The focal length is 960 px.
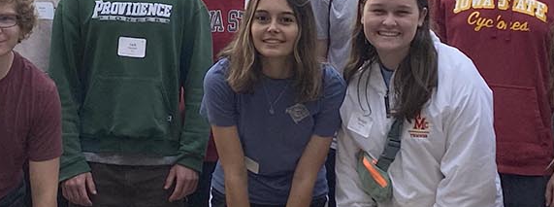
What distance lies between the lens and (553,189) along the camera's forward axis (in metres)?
3.81

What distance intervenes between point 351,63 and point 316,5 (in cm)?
63

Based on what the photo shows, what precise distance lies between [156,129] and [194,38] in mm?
415

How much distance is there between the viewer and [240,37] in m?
3.49

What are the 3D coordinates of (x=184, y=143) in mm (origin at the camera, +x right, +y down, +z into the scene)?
(-365, 157, 3803)

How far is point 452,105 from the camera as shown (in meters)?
3.24

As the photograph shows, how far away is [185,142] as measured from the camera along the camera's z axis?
12.5 feet

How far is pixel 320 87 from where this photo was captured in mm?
3415

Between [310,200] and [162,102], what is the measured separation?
73cm

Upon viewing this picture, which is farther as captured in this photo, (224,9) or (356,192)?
(224,9)

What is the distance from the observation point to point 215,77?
11.6ft

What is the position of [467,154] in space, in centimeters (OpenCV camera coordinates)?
(64, 17, 322)

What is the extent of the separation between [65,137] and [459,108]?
1.51m

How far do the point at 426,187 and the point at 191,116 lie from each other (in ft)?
3.39

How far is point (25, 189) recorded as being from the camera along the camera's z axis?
3.61m

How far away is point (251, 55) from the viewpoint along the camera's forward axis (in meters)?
3.43

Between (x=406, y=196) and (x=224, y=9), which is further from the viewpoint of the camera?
(x=224, y=9)

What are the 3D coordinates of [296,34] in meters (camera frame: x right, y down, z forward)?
(0.07, -0.25, 3.41)

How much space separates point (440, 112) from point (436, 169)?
0.20 metres

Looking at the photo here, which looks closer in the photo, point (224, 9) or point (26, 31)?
point (26, 31)

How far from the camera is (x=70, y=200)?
3756 millimetres
